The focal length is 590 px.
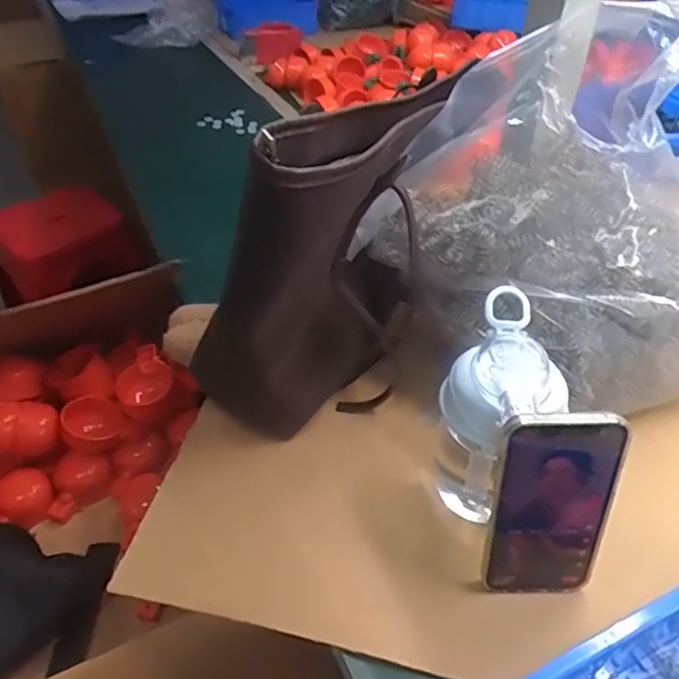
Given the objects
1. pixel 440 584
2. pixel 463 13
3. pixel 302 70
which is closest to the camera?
pixel 440 584

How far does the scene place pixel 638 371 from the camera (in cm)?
47.2

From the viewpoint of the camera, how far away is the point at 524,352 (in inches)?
15.17

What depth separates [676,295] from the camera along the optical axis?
46.6cm

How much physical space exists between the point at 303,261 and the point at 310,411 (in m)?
0.168

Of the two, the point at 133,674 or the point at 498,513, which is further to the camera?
the point at 133,674

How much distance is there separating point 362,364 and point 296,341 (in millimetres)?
111

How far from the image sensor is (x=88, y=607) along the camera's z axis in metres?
0.536

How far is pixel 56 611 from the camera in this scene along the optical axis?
52.6 centimetres

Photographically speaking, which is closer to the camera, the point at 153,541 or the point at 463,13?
the point at 153,541

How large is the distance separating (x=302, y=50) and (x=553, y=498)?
44.69 inches

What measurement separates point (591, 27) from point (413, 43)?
0.831 m

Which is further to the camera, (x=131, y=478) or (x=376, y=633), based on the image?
(x=131, y=478)

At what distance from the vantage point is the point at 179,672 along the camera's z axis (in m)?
0.500

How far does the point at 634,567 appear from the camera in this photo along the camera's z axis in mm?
442

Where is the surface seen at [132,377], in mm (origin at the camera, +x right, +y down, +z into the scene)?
(-241, 44, 683)

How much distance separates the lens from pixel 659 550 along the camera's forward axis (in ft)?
1.506

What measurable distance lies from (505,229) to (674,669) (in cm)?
31.2

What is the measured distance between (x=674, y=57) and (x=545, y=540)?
0.348m

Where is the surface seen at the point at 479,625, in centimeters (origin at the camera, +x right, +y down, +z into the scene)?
(9.6, 19.6, 40.1)

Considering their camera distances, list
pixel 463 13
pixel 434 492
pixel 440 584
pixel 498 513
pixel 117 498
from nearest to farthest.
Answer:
1. pixel 498 513
2. pixel 440 584
3. pixel 434 492
4. pixel 117 498
5. pixel 463 13

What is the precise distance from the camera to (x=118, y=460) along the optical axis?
0.669 metres

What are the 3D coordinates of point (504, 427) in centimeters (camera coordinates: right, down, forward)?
(9.8, 5.2, 34.9)
